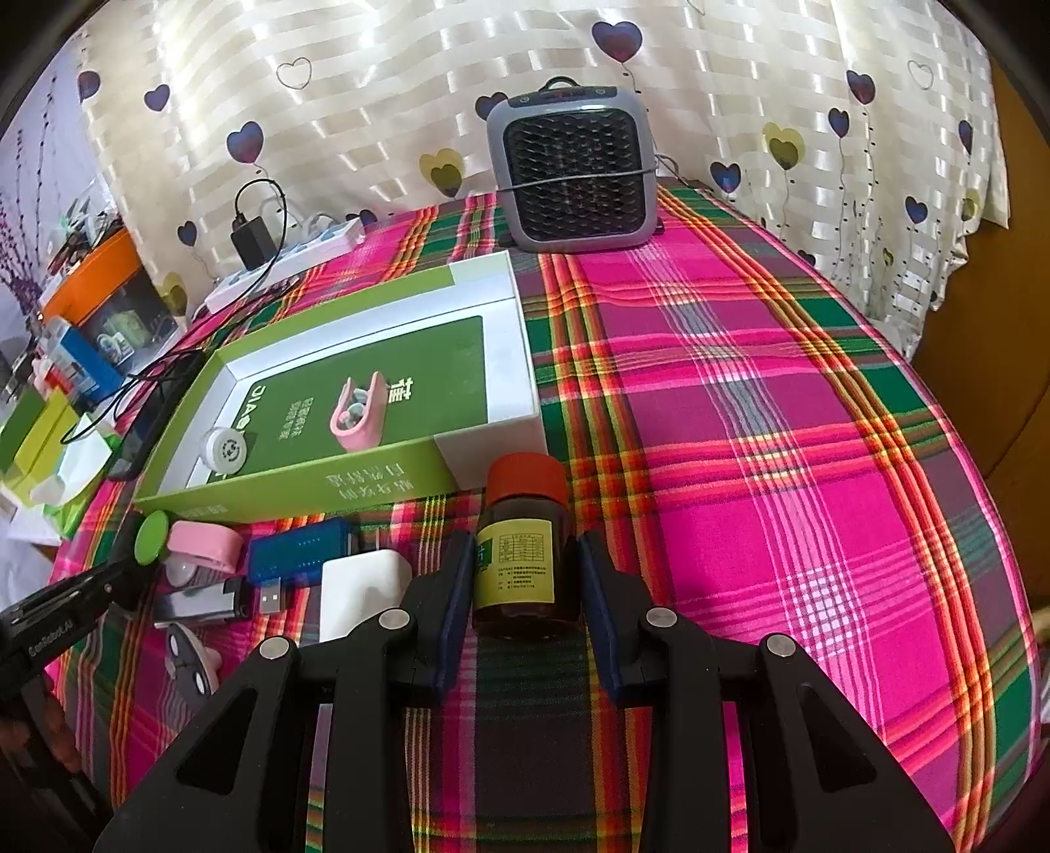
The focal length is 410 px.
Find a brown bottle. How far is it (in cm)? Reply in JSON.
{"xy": [526, 579], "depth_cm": 10.0}
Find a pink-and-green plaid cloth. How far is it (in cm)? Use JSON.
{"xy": [756, 457], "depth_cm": 14.7}
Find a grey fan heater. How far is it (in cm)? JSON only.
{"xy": [574, 158], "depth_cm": 22.8}
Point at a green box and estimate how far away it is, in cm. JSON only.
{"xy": [443, 332], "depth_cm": 24.0}
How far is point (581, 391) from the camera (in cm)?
18.8
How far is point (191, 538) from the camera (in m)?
0.14
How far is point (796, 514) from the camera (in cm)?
12.6
